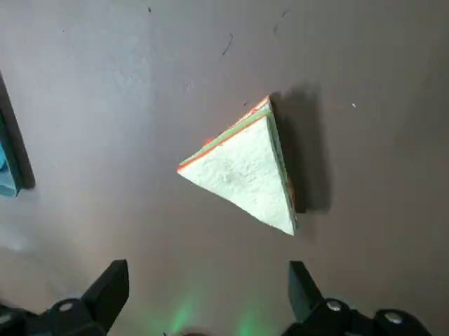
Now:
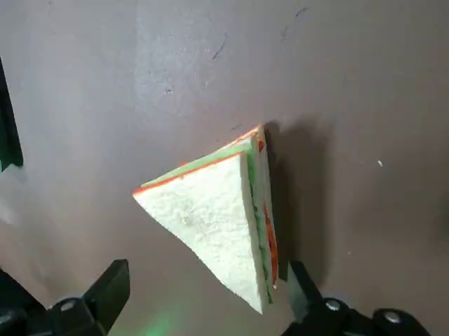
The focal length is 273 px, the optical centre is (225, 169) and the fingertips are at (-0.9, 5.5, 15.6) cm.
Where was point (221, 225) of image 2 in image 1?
[256, 173]
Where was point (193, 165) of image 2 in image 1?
[228, 133]
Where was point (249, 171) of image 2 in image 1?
[270, 128]
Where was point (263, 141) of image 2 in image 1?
[271, 107]
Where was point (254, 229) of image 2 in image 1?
[280, 170]
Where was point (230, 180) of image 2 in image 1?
[261, 136]
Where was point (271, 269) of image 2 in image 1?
[293, 202]
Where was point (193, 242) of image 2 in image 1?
[233, 194]
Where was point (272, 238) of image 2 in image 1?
[288, 178]
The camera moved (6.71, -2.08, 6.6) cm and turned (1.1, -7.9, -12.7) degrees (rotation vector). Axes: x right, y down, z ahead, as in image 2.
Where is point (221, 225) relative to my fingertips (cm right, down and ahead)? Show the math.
In image 1: (256, 173)
Lens distortion: small
Without the rotation = (256, 173) rotated by (-1.1, 7.9, 12.7) degrees = (292, 190)
Parallax in x = 292 - 221 = 71 px
Pixels from centre = 292 - 225 = 67 px
Depth = (focal length * move right - pixels from centre * move ahead) / parallax = (273 * 6.71 - 67 * 6.6) / 71 = (1831.83 - 442.2) / 71 = 1389.63 / 71 = 19.6 cm
Right of the camera = (x - centre x) * depth / focal length = (221 - 225) * 19.6 / 273 = -0.3 cm
Down from the camera = (y - centre y) * depth / focal length = (225 - 169) * 19.6 / 273 = 4.0 cm
From the fingertips = (right, down, depth) - fingertips = (-0.3, 4.0, 19.6) - (-0.9, 5.5, 15.6) = (0.6, -1.5, 4.0) cm
Between the fingers? no
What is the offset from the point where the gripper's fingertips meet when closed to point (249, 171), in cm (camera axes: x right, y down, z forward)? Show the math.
In image 1: (270, 128)
Lens distortion: small
Without the rotation = (270, 128) rotated by (-1.1, 7.9, 12.7) degrees = (317, 147)
Parallax in x = 317 - 249 = 68 px
Pixels from centre = 317 - 225 = 92 px
Depth = (focal length * move right - pixels from centre * move ahead) / parallax = (273 * 6.71 - 92 * 6.6) / 68 = (1831.83 - 607.2) / 68 = 1224.63 / 68 = 18.0 cm
Right of the camera = (x - centre x) * depth / focal length = (249 - 225) * 18.0 / 273 = 1.6 cm
Down from the camera = (y - centre y) * depth / focal length = (171 - 169) * 18.0 / 273 = 0.1 cm
From the fingertips = (right, down, depth) - fingertips = (1.6, 0.1, 18.0) - (-0.9, 5.5, 15.6) = (2.5, -5.4, 2.4) cm
Between the fingers? no
